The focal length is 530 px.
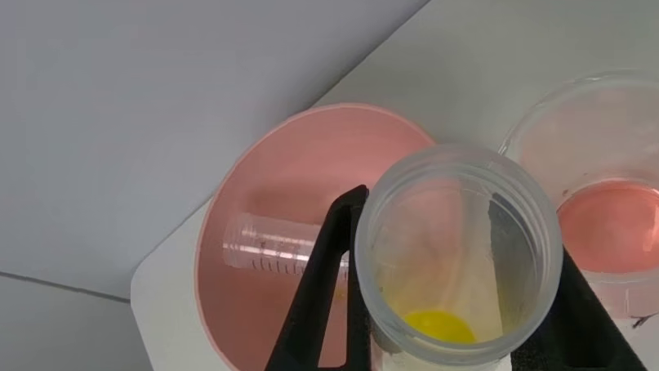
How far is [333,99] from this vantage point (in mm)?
385

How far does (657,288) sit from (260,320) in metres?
0.21

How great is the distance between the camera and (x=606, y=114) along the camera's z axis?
0.20m

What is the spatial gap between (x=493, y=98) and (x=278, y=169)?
0.459 ft

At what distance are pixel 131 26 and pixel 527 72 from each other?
22.6cm

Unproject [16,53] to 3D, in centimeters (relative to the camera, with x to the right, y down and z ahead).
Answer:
(-14.9, -6.3, 27.5)

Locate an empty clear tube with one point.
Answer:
(269,248)

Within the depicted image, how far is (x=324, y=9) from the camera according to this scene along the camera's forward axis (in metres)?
0.34

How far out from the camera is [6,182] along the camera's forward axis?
1.041 ft

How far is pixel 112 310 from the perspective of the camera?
1.434ft

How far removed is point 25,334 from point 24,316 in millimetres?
22

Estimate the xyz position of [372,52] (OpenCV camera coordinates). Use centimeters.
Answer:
(3.3, -9.5, 38.6)

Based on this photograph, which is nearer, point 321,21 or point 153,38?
point 153,38

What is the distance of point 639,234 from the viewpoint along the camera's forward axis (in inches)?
9.98

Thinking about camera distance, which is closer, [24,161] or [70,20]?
[70,20]

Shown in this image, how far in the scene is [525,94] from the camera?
315 millimetres

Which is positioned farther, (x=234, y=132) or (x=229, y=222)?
(x=234, y=132)

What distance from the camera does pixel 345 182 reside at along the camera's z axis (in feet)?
1.05
